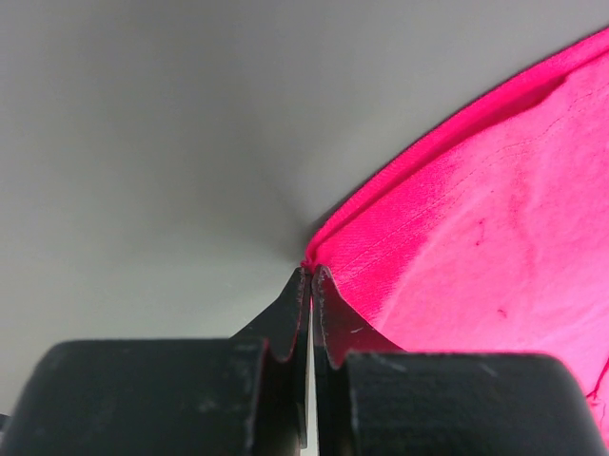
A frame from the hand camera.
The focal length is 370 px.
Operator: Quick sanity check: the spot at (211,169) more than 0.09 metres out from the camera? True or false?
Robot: True.
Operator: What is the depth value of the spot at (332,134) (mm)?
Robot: 128 millimetres.
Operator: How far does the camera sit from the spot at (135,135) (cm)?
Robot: 10.9 centimetres.
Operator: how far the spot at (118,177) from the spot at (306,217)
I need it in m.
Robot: 0.067 metres.
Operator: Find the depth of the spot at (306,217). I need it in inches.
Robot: 5.7 inches.
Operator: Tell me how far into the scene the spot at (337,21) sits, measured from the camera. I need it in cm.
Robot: 10.8 centimetres.
